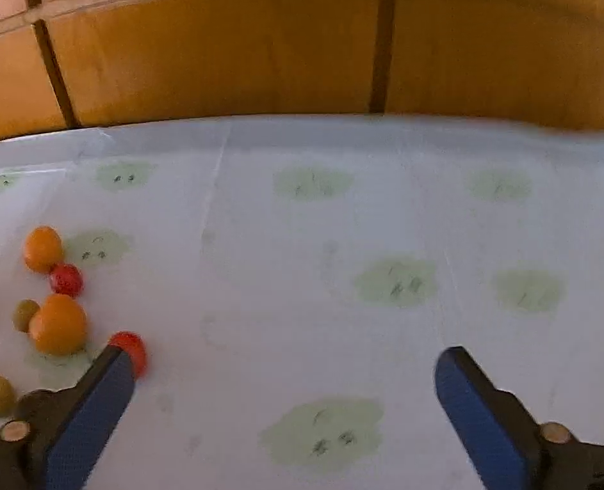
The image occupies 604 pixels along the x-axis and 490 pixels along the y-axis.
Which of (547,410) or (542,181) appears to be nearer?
(547,410)

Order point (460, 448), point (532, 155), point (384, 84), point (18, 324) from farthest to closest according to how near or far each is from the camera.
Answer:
1. point (384, 84)
2. point (532, 155)
3. point (18, 324)
4. point (460, 448)

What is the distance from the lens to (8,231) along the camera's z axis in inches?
11.34

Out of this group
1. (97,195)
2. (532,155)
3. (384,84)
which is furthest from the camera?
(384,84)

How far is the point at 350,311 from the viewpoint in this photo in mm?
248

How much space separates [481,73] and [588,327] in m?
0.294

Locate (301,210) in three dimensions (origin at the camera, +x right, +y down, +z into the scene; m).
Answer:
(0.000, -0.026, 0.304)

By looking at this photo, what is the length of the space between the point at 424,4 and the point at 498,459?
0.396m

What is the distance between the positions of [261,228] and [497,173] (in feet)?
0.749

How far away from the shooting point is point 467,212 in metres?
0.305

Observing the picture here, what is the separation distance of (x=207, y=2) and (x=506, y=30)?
12.49 inches

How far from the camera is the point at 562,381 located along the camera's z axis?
20.7 cm

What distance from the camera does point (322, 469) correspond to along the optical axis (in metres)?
0.183

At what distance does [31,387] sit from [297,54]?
15.08 inches

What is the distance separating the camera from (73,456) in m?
0.066

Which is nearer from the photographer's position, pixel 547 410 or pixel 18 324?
pixel 547 410

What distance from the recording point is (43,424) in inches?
2.57

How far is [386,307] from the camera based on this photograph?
0.249 meters

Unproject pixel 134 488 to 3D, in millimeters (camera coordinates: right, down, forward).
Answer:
(-89, 133, 169)

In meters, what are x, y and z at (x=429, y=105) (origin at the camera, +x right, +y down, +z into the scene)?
(0.148, -0.160, 0.417)

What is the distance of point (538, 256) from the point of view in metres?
0.275

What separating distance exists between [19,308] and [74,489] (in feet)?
0.700
